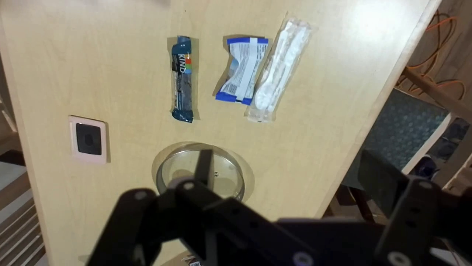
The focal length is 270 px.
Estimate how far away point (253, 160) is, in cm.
61.8
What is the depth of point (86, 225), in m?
0.765
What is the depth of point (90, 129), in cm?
58.7
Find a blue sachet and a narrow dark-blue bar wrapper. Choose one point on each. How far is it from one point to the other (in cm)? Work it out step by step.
Blue sachet: pixel (244, 68), depth ≈ 48.2 cm
Narrow dark-blue bar wrapper: pixel (182, 81), depth ≈ 50.8 cm
Difference across the image ≈ 11.7 cm
Depth difference = 50.8 - 48.2 = 2.6 cm
Distance = sqrt(difference across the image^2 + depth difference^2) = sqrt(11.7^2 + 2.6^2) = 12.0 cm
